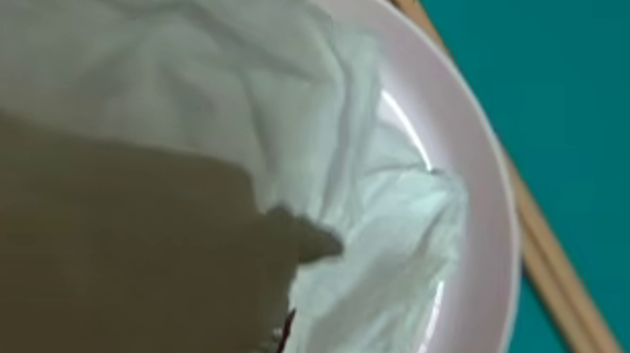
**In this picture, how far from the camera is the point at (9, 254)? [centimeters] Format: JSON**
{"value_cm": 16.4}

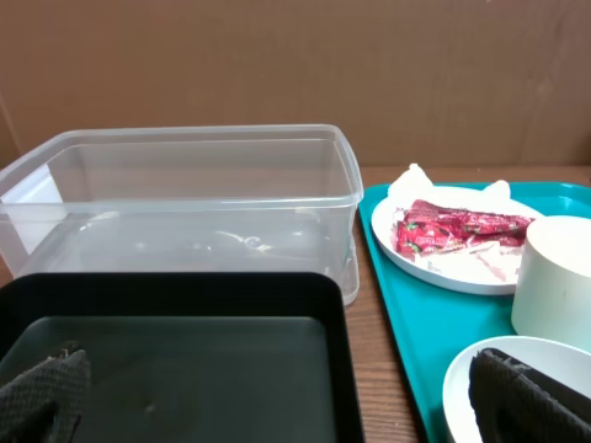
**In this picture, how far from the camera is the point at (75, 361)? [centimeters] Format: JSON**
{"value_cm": 8.8}

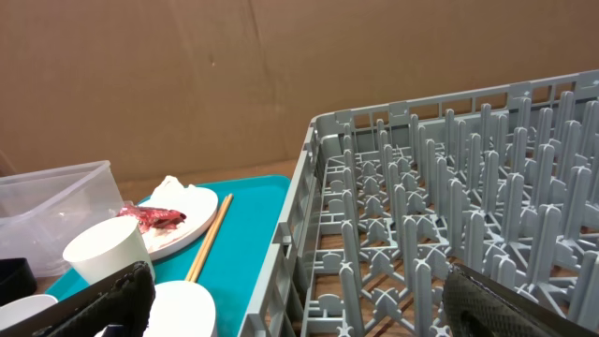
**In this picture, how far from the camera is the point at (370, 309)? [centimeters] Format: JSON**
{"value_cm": 29.1}

